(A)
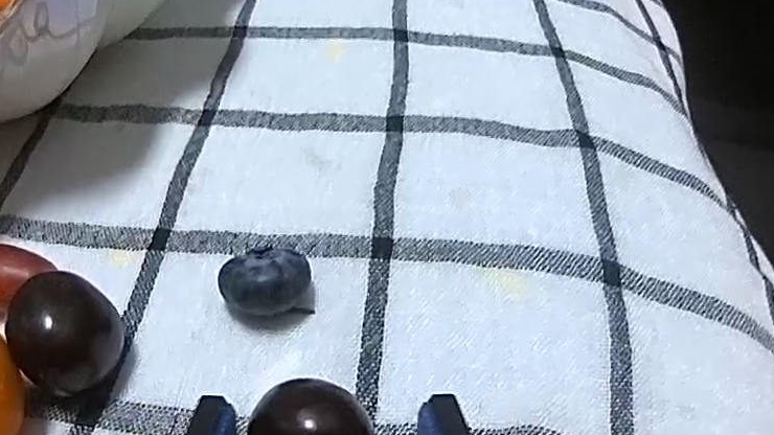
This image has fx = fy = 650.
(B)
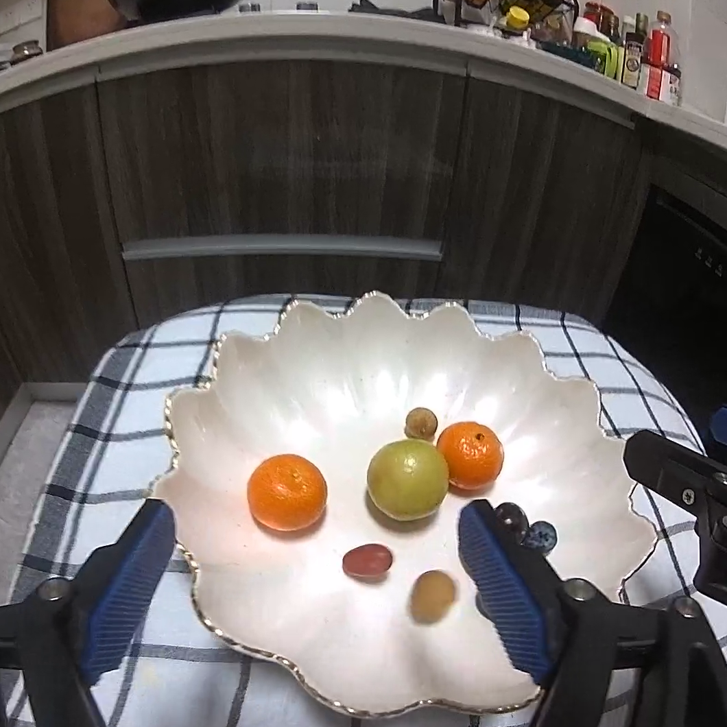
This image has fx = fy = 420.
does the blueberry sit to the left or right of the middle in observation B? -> Right
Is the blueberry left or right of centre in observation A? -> Left
